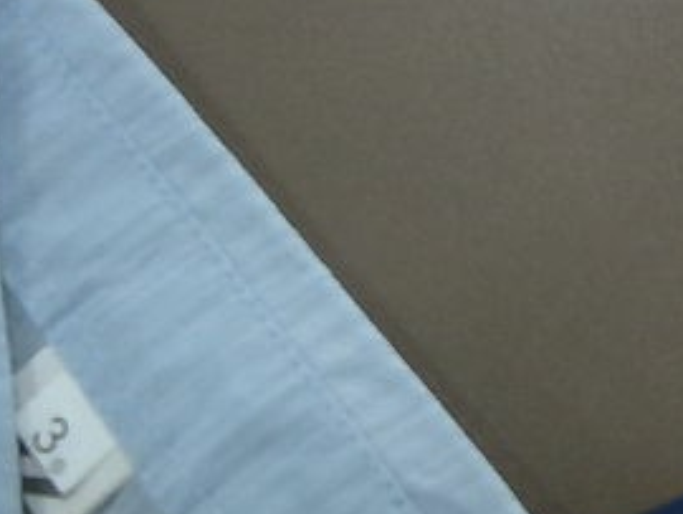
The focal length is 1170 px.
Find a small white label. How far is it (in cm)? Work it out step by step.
Location: (69, 459)
Edge pixels: (20, 455), (119, 448)
Apparent span = sqrt((119 - 20)^2 + (455 - 448)^2) = 99 px
True span: about 1.5 cm
Depth = focal length * true span / apparent span = 1170 * 1.5 / 99 = 17.7 cm
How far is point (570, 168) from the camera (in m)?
0.187
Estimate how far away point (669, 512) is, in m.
0.171
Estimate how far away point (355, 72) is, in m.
0.195
